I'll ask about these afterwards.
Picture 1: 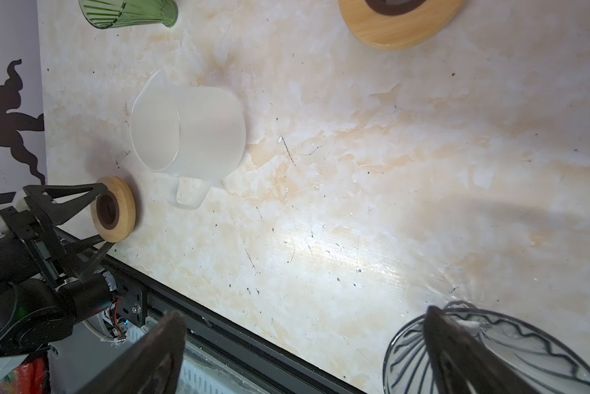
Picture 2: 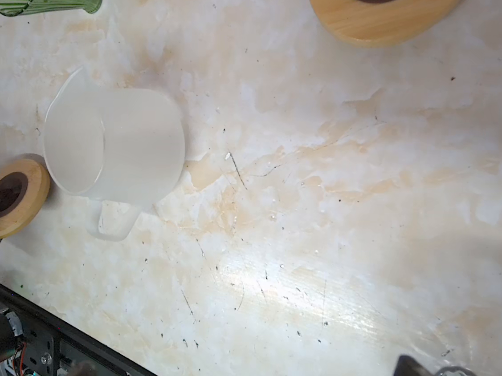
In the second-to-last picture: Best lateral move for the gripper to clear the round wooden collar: left.
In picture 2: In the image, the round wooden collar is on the right.
